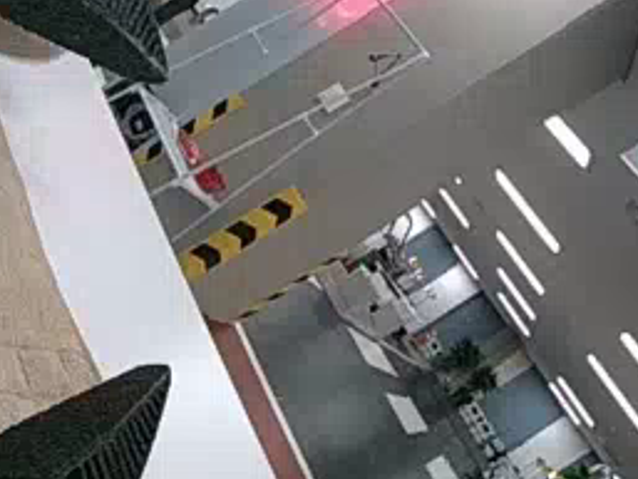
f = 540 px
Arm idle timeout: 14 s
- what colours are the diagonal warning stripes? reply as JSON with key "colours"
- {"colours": ["yellow", "black"]}
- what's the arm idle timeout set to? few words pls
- 14 s
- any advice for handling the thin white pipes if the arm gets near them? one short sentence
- Keep clear of them and don't pull, as they look fixed in place.
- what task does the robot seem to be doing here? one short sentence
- No clear task is visible; the gripper is open with nothing between its fingers.
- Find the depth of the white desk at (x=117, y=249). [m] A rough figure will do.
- Roughly 0.5 m.
